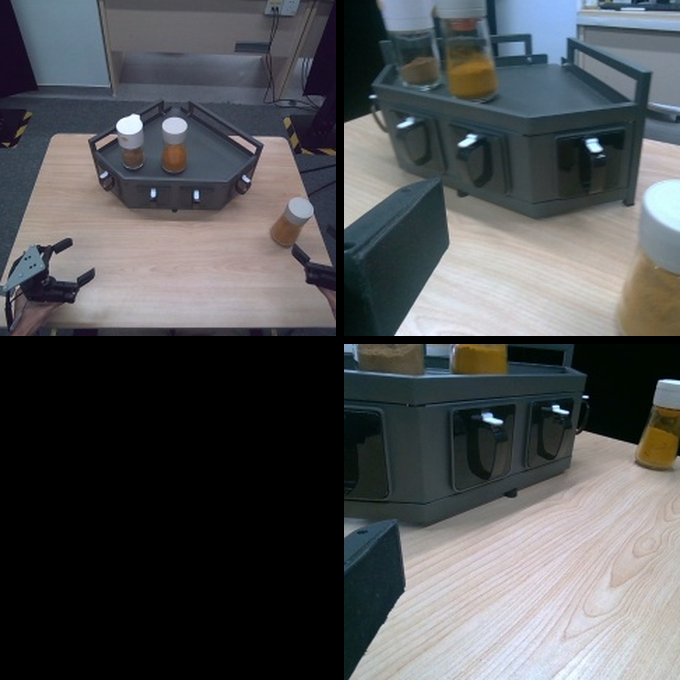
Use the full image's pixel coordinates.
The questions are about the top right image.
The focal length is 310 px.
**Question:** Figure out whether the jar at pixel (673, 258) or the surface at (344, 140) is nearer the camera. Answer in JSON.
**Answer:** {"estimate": "jar at pixel (673, 258)"}

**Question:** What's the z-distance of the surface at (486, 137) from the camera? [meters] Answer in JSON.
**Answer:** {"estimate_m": 0.343}

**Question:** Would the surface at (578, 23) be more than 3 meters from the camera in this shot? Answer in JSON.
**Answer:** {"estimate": false}

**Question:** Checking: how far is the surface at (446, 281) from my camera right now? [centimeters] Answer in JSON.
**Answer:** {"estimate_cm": 31.6}

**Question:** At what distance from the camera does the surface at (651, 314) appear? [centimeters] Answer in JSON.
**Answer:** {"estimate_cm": 19.5}

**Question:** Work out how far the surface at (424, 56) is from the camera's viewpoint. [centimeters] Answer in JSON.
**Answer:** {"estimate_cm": 43.5}

